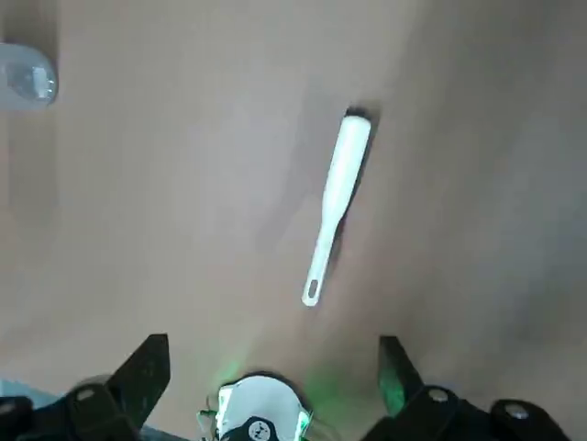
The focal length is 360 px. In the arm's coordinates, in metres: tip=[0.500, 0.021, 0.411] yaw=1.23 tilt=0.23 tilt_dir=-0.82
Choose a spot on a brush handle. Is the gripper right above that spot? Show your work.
Brush handle: pixel (316, 273)
Spot straight below the gripper: (322, 170)
Offset right in the picture ≈ -0.003 m
Offset up in the picture ≈ -0.137 m
Picture right, in the arm's axes = (cos(yaw), sin(yaw)) = (cos(1.23), sin(1.23)) = (0.334, 0.942)
Picture up, in the arm's axes = (-sin(yaw), cos(yaw)) = (-0.942, 0.334)
Move = offset right * picture right + offset up * picture up = -0.003 * (0.334, 0.942) + (-0.137) * (-0.942, 0.334) = (0.128, -0.049) m
Target = tip + move = (0.500, 0.021) + (0.128, -0.049) = (0.628, -0.028) m
Distance to move = sqrt(0.128^2 + (-0.049)^2) = 0.137 m
Lined up (within 0.02 m)? 0.137 >= 0.02, so no
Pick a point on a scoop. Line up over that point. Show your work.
Scoop: pixel (355, 128)
Spot straight below the gripper: (322, 170)
Offset right in the picture ≈ 0.044 m
Offset up in the picture ≈ 0.067 m
Picture right, in the arm's axes = (cos(yaw), sin(yaw)) = (cos(1.23), sin(1.23)) = (0.334, 0.942)
Picture up, in the arm's axes = (-sin(yaw), cos(yaw)) = (-0.942, 0.334)
Move = offset right * picture right + offset up * picture up = 0.044 * (0.334, 0.942) + 0.067 * (-0.942, 0.334) = (-0.048, 0.064) m
Target = tip + move = (0.500, 0.021) + (-0.048, 0.064) = (0.452, 0.085) m
Distance to move = sqrt((-0.048)^2 + 0.064^2) = 0.080 m
Already lined up (within 0.02 m)? 0.080 >= 0.02, so no
